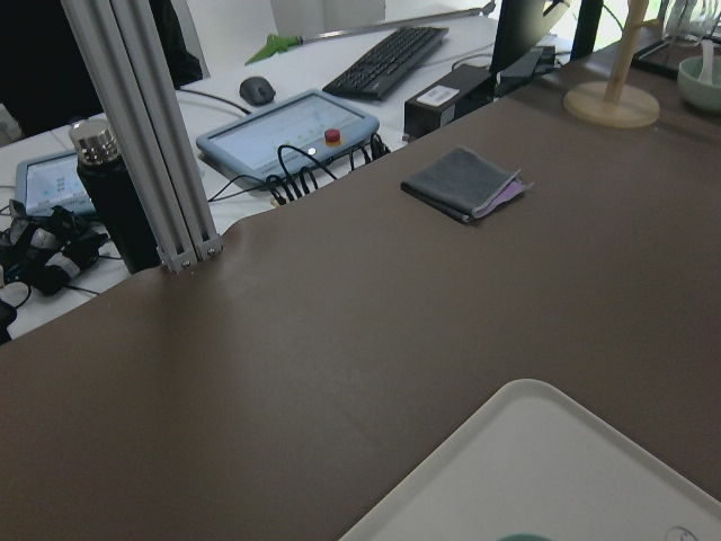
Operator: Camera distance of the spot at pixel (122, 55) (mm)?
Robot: 441 mm
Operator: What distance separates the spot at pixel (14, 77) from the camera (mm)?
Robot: 1186 mm
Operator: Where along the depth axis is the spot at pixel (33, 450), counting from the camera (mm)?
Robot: 448 mm
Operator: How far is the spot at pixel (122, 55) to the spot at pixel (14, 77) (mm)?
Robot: 985 mm
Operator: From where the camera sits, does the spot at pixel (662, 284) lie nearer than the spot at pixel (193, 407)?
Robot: no
